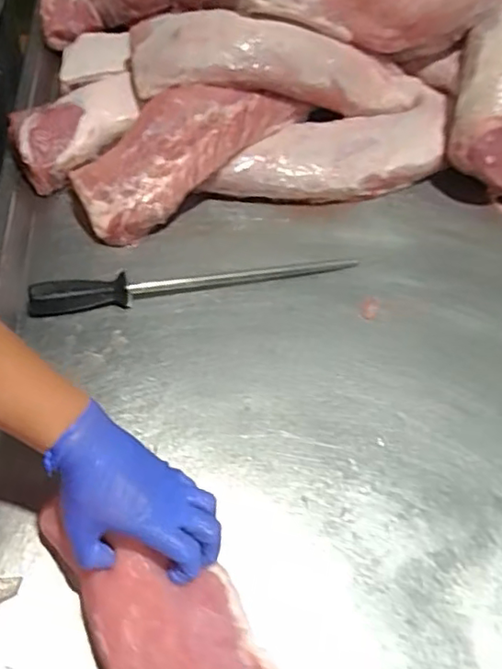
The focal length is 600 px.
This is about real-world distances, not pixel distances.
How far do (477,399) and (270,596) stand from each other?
1.063 ft

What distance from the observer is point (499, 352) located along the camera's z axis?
0.75 metres

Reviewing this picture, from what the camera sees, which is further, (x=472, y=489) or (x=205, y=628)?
(x=472, y=489)

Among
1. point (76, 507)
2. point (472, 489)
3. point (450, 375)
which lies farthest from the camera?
point (450, 375)

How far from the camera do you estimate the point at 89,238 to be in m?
0.76

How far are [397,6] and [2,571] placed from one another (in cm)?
87.6

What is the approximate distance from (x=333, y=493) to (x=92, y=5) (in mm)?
894

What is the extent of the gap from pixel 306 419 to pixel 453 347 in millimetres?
208

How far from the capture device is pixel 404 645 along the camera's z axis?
1.791ft

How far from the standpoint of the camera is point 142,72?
0.83m

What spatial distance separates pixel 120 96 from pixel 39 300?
0.35 metres

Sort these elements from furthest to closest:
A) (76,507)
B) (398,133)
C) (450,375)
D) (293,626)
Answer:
1. (398,133)
2. (450,375)
3. (293,626)
4. (76,507)

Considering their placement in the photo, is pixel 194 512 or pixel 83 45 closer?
pixel 194 512

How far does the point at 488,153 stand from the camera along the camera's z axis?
33.18 inches

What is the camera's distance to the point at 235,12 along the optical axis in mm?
813

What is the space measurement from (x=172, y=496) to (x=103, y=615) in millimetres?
108

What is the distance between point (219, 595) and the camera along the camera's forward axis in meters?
0.48

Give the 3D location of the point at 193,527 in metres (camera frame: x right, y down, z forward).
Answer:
(-0.049, 0.156, 0.483)

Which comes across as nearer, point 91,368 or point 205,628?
point 205,628

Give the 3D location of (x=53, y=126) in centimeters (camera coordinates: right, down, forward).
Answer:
(-27.2, -28.4, 79.5)

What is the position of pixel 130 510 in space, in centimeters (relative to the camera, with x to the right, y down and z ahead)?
(-9.5, 13.7, 45.7)

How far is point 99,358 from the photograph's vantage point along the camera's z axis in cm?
67.2

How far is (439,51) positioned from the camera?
0.94 meters
